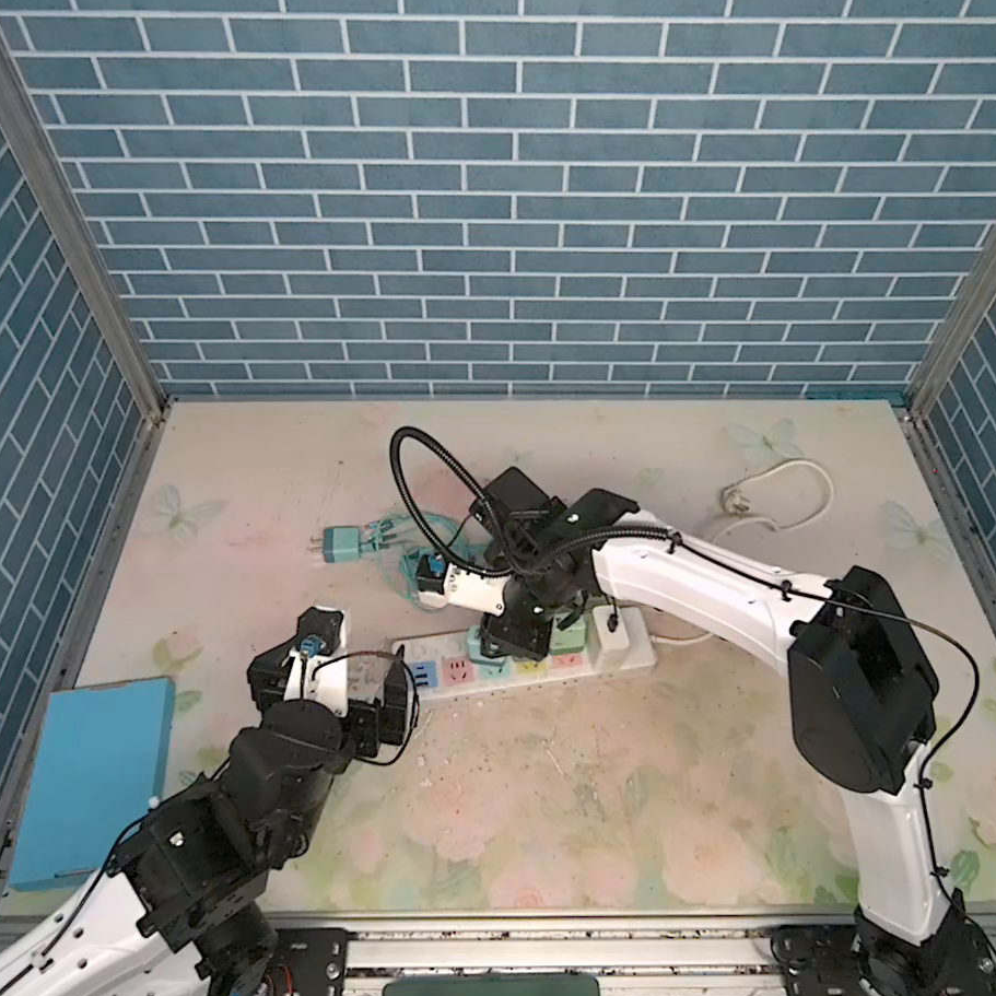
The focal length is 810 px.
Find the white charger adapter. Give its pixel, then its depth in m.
(616, 646), 0.884 m
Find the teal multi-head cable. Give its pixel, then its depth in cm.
(420, 530), 78.1 cm
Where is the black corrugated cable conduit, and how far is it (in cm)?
(405, 431), 74.6 cm
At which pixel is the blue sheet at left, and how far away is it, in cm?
(98, 765), 85.0 cm
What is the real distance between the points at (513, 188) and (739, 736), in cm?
70.4
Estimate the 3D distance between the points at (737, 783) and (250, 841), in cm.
53.5
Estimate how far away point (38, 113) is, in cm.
93.0
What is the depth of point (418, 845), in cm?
83.0
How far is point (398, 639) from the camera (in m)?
0.965
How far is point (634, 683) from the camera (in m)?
0.944
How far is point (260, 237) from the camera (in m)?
1.062
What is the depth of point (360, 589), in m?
1.038
